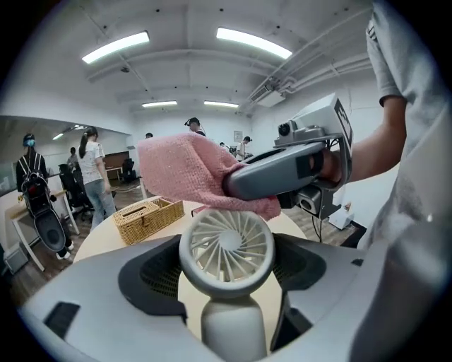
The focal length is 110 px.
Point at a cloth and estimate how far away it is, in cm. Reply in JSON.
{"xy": [186, 170], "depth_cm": 7.1}
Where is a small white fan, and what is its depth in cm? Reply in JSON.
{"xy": [227, 246], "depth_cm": 8.6}
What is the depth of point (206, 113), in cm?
425.6
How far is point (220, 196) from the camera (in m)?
0.080
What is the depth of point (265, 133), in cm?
396.1
